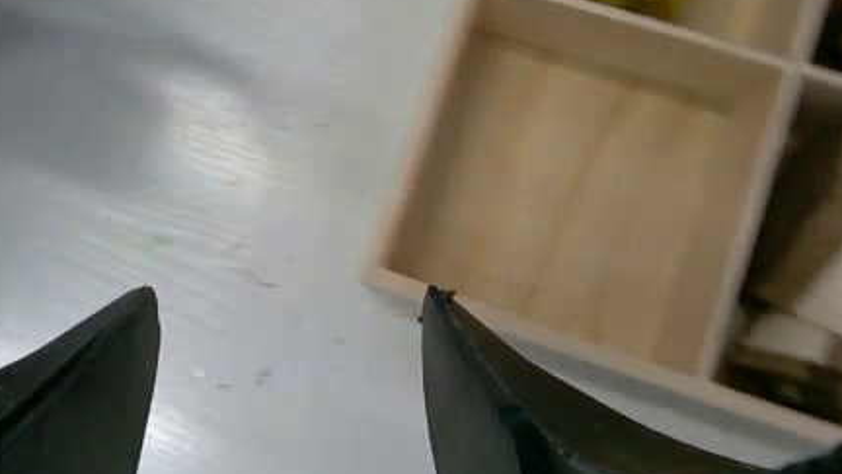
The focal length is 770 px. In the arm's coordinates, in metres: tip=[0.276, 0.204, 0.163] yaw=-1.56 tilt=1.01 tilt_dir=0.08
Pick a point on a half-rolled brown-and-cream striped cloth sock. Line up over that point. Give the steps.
Half-rolled brown-and-cream striped cloth sock: pixel (829, 346)
Where the gripper would land: (347, 313)
Offset right in the image ~ 0.153 m
Offset up in the image ~ -0.011 m
Image right, in the arm's axes = (cos(yaw), sin(yaw)) = (cos(-1.56), sin(-1.56)) = (0.011, -1.000)
Image up, in the arm's axes = (-sin(yaw), cos(yaw)) = (1.000, 0.011)
Move = offset right * image right + offset up * image up = 0.153 * (0.011, -1.000) + (-0.011) * (1.000, 0.011) = (-0.009, -0.153) m
Goal = tip + move = (0.276, 0.204) + (-0.009, -0.153) = (0.267, 0.051) m
Length of the move = sqrt((-0.009)**2 + (-0.153)**2) = 0.153 m
Lined up before the move (within 0.02 m)? 0.153 >= 0.02, so no
